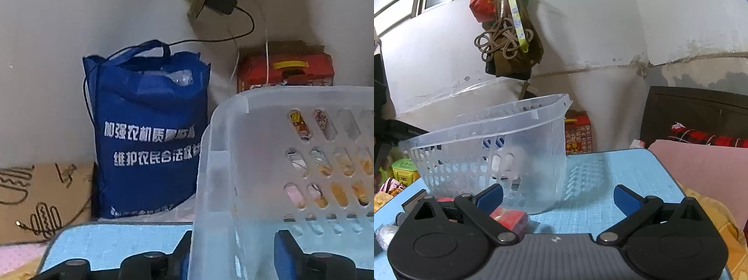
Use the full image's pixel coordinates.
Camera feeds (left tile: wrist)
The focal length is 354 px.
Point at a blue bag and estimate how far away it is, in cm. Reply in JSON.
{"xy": [148, 131], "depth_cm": 69.2}
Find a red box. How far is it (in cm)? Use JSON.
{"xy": [286, 66], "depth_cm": 88.6}
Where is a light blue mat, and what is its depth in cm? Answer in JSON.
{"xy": [105, 240], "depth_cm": 28.7}
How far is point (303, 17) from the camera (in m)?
0.882
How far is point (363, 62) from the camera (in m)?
1.025
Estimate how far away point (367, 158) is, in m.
0.217
